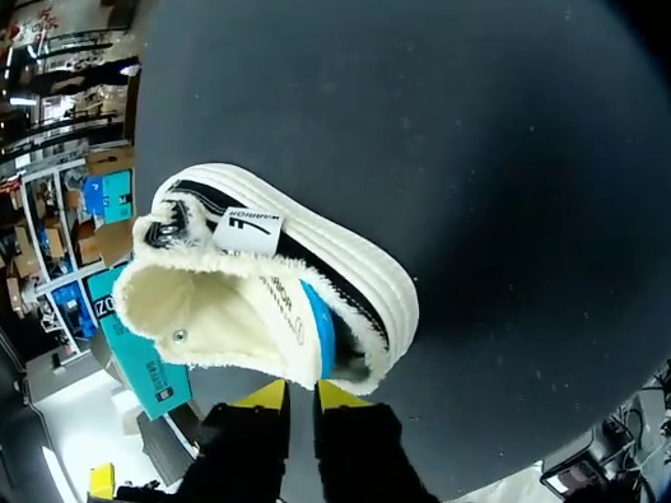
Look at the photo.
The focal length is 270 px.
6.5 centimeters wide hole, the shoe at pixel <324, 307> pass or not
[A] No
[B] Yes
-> A
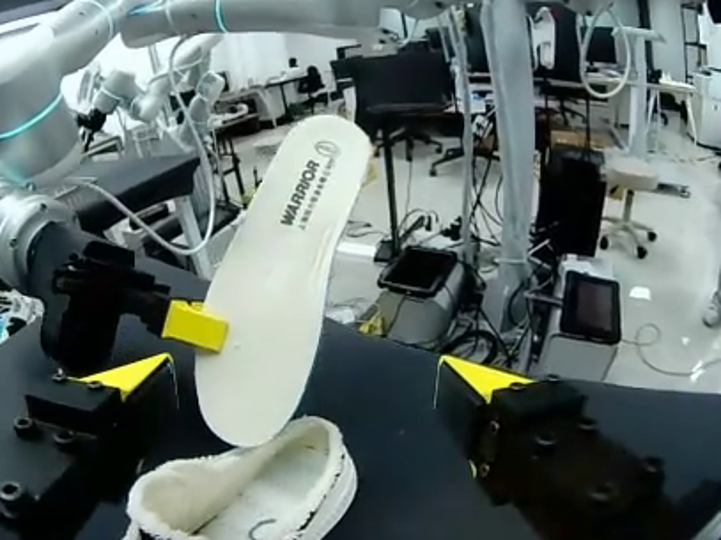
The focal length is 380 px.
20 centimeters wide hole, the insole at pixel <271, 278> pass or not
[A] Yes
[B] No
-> A
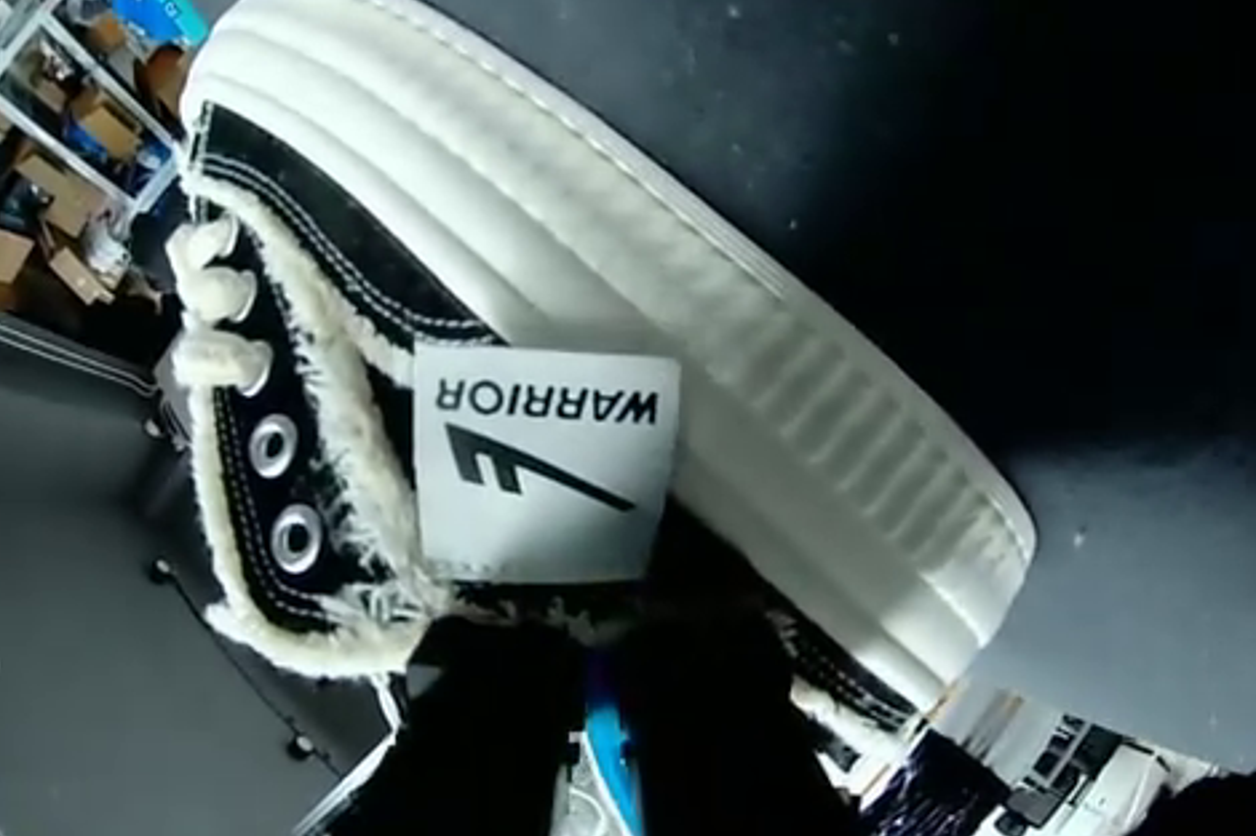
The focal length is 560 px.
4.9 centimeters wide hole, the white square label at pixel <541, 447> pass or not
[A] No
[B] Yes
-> B
